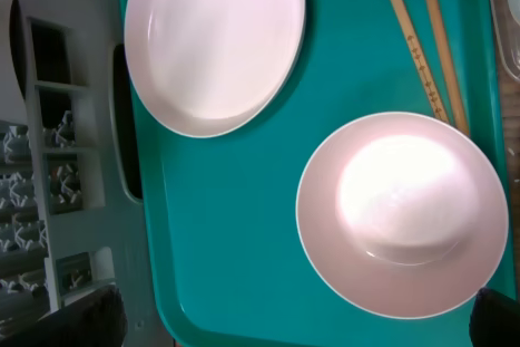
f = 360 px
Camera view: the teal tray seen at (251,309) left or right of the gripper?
left
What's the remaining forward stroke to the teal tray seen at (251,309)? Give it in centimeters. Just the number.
17
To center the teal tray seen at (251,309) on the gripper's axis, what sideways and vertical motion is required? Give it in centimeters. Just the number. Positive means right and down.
[-4, 17]
